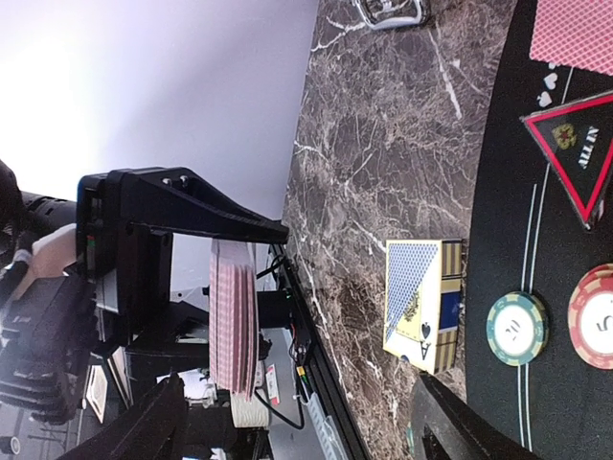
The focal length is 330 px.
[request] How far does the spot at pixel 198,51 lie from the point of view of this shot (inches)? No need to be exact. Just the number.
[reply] 19
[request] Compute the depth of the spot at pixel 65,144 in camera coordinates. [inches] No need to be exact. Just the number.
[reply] 19
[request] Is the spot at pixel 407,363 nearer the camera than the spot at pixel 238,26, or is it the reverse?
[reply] spot at pixel 407,363
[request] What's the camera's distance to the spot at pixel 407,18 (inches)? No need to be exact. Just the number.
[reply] 9
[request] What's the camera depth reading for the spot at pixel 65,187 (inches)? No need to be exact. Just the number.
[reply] 21
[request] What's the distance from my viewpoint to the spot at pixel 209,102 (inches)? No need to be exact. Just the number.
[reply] 21
